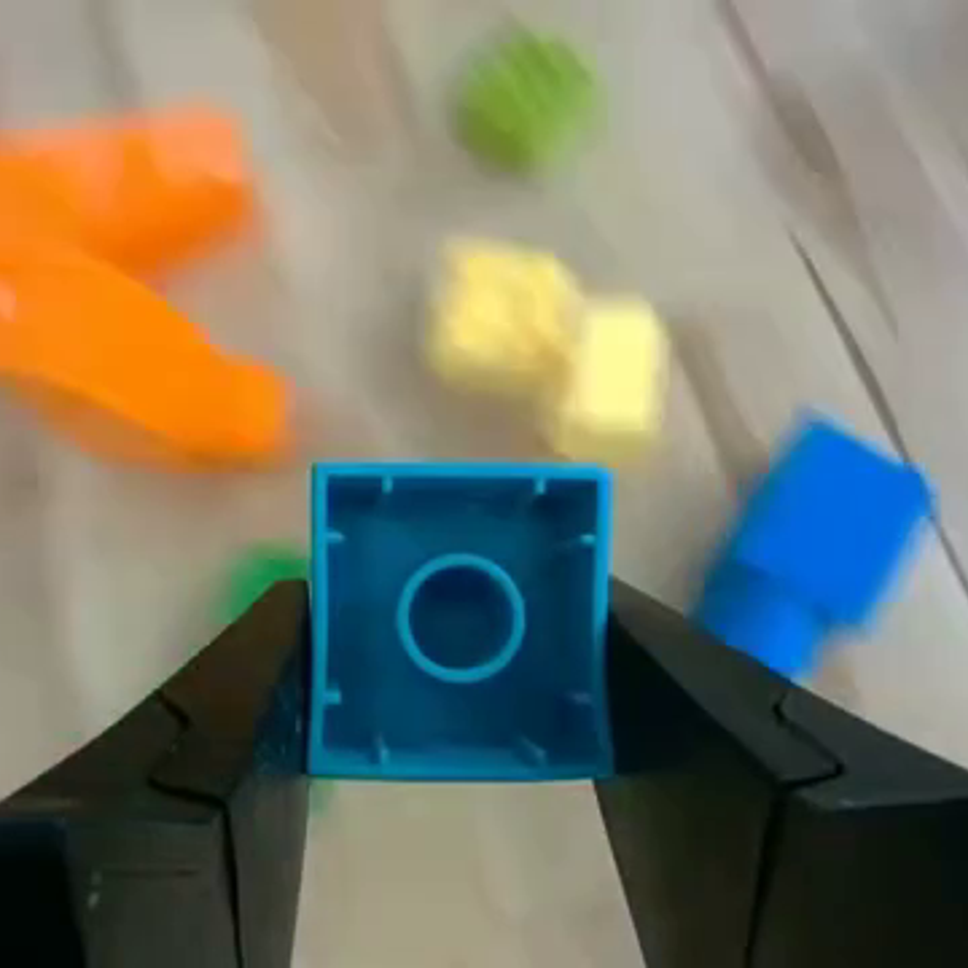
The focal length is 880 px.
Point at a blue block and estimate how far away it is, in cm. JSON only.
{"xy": [455, 547], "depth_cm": 9.3}
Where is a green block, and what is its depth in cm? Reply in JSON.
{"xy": [528, 90], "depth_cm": 24.4}
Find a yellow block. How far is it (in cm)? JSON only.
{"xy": [606, 407], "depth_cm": 20.2}
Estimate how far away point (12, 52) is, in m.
0.296
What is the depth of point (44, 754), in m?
0.222
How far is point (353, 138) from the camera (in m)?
0.271
